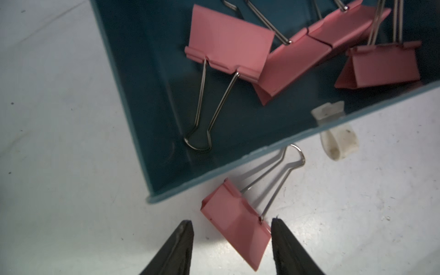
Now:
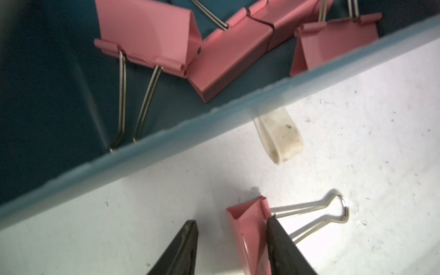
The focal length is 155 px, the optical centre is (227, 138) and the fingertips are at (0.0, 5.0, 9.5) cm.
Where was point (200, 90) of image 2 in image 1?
[270, 95]
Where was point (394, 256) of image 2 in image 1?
[411, 248]
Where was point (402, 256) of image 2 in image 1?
[418, 249]
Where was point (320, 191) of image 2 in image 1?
[352, 188]
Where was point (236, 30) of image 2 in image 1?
[296, 46]
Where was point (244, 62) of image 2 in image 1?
[302, 75]
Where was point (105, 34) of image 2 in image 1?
[194, 43]
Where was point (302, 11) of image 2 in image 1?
[357, 35]
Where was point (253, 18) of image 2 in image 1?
[312, 37]
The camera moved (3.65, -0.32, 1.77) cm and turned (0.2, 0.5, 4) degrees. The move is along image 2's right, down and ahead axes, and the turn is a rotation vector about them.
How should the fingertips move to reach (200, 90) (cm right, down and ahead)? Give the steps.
In image 1: (270, 95)
Lens distortion: small
Corrected for the turn = (270, 95) rotated by (-0.2, -0.5, -4) degrees = (265, 93)
Parallax in x = 265 − 200 = 65 px
Pixels from centre = 265 − 227 = 38 px
Depth = (focal length × move right − pixels from centre × move ahead) ÷ parallax = (155 × 3.65 − 38 × 1.77) ÷ 65 = (565.75 − 67.26) ÷ 65 = 498.49 ÷ 65 = 7.7 cm
Right of the camera ≈ -1.3 cm
Down from the camera ≈ -2.2 cm
Offset = (right, down, depth) − fingertips = (-1.3, -2.2, 7.7) − (0.0, 5.0, 9.5) = (-1.3, -7.2, -1.8) cm
Would closing now pinch that exact spot? no
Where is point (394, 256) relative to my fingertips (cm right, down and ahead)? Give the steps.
In image 1: (411, 248)
Lens distortion: small
Corrected for the turn = (411, 248) rotated by (-0.2, -0.5, -4) degrees = (415, 235)
Parallax in x = 415 − 394 = 21 px
Pixels from centre = 415 − 227 = 188 px
Depth = (focal length × move right − pixels from centre × move ahead) ÷ parallax = (155 × 3.65 − 188 × 1.77) ÷ 21 = (565.75 − 332.76) ÷ 21 = 232.99 ÷ 21 = 11.1 cm
Right of the camera ≈ 12.1 cm
Down from the camera ≈ 8.0 cm
Offset = (right, down, depth) − fingertips = (12.1, 8.0, 11.1) − (0.0, 5.0, 9.5) = (12.1, 3.0, 1.6) cm
Would closing now pinch that exact spot? no
